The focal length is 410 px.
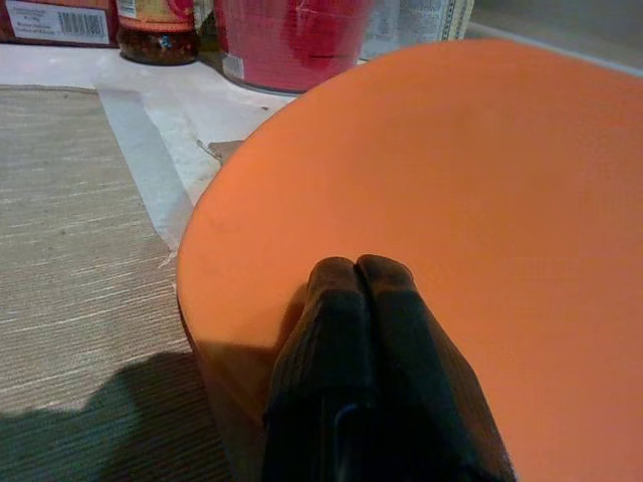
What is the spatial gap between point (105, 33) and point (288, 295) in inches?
12.78

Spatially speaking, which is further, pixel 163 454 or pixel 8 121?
pixel 8 121

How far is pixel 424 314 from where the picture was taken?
0.232ft

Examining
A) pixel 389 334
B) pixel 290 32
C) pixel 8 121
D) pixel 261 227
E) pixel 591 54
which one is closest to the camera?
pixel 389 334

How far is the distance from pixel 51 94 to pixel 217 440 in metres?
0.233

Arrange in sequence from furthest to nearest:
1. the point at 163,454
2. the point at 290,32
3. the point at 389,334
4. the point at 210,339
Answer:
the point at 290,32 → the point at 210,339 → the point at 163,454 → the point at 389,334

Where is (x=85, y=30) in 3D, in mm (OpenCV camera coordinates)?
(-190, -168, 317)

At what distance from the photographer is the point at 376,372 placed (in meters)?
0.062

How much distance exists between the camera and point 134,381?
0.324 ft

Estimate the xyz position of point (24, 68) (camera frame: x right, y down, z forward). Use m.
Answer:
(-0.200, -0.116, 0.267)

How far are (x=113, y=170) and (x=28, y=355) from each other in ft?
0.321

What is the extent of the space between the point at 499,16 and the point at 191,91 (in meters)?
0.360

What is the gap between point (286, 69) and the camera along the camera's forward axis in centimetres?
27.9

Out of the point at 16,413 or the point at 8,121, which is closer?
the point at 16,413

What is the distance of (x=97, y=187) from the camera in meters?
0.163

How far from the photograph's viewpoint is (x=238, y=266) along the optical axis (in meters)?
0.123

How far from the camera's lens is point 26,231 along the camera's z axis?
0.137m

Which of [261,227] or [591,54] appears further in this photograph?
[591,54]

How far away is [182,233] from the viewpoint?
14.3 centimetres

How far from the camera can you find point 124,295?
0.119 m

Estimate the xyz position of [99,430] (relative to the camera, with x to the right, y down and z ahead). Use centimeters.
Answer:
(-5.0, 4.1, 8.9)

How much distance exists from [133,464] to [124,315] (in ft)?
0.137
